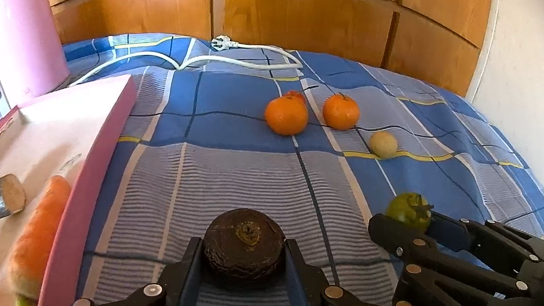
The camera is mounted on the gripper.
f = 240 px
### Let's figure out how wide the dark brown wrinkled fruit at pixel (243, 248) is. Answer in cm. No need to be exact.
~4 cm

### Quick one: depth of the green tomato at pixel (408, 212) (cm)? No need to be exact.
~12 cm

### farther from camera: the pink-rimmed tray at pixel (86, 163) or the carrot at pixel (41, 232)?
the pink-rimmed tray

